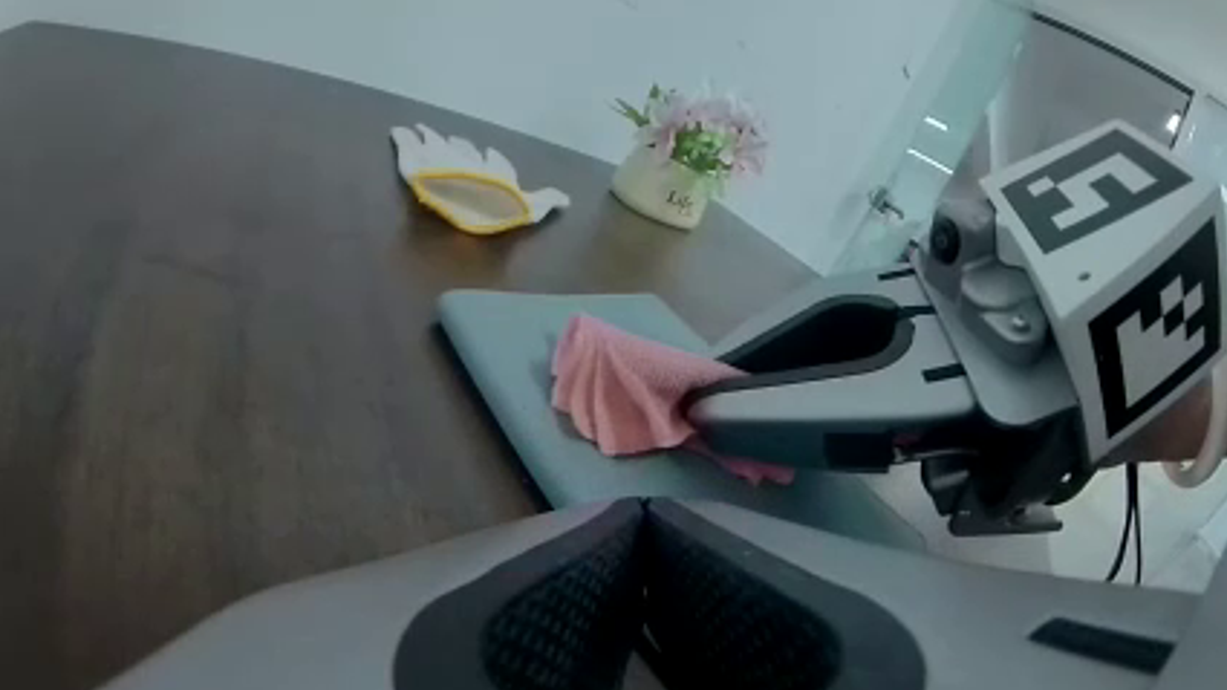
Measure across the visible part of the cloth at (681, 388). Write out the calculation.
Real span: about 3.9 cm
Edges: (661, 448), (694, 353)
Span in pixels = sqrt((694 - 661)^2 + (448 - 353)^2) = 101 px
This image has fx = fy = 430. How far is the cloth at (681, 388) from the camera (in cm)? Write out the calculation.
Distance from the camera = focal length * real span / span in pixels = 430 * 3.9 / 101 = 16.6 cm
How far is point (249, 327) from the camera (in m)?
0.131
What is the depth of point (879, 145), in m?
1.425
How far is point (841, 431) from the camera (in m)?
0.135
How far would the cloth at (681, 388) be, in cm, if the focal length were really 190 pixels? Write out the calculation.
Distance from the camera = focal length * real span / span in pixels = 190 * 3.9 / 101 = 7.3 cm
